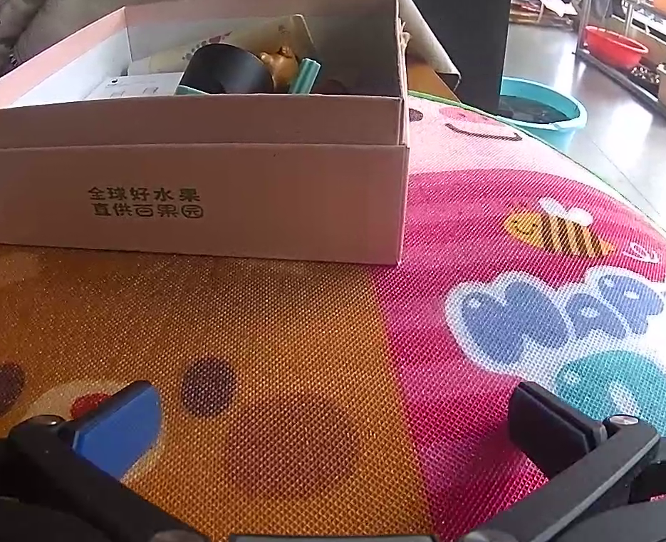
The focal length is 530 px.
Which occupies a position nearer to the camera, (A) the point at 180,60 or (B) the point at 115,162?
(B) the point at 115,162

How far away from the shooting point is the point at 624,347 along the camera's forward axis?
169mm

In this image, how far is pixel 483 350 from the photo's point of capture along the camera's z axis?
0.564ft

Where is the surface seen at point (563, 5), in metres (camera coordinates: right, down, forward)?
(1.415, -1.618, 2.746)

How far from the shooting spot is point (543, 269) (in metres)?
0.202

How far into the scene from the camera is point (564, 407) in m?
0.108

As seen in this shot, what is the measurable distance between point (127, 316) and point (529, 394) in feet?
0.460

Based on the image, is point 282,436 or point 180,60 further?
point 180,60

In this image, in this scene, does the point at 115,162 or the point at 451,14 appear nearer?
the point at 115,162

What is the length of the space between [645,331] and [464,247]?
0.268 ft

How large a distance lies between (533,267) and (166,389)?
0.146 metres

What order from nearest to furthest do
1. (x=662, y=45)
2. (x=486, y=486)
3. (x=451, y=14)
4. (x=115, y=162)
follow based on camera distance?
1. (x=486, y=486)
2. (x=115, y=162)
3. (x=451, y=14)
4. (x=662, y=45)

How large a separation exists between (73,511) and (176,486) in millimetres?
74

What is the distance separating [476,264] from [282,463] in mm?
111

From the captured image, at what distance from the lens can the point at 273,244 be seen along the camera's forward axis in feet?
0.668

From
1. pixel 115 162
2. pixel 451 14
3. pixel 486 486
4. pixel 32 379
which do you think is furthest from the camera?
pixel 451 14

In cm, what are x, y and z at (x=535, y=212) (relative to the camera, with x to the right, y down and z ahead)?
(9.4, -2.7, 23.3)

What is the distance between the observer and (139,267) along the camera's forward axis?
208 mm

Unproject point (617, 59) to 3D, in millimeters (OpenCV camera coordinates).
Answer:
(1345, -990, 2108)

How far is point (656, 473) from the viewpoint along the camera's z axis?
0.259ft

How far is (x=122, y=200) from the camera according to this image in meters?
0.197

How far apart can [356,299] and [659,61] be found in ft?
8.022

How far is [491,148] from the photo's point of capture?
0.942 ft
